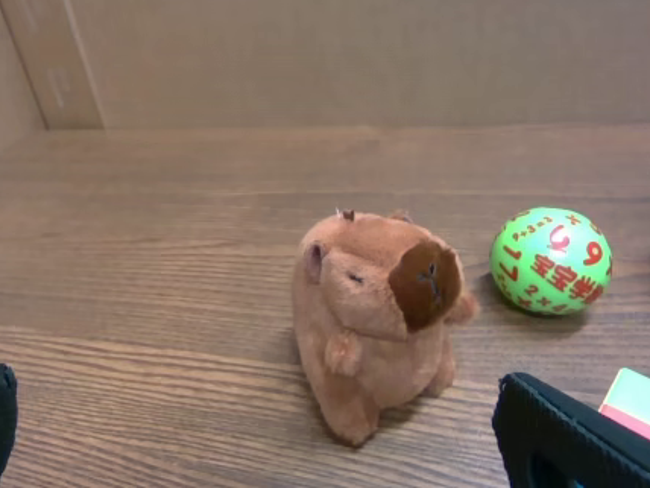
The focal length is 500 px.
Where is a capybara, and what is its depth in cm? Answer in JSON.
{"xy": [375, 318], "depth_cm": 21.5}
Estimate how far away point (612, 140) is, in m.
0.494
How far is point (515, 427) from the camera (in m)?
0.089
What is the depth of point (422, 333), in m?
0.223
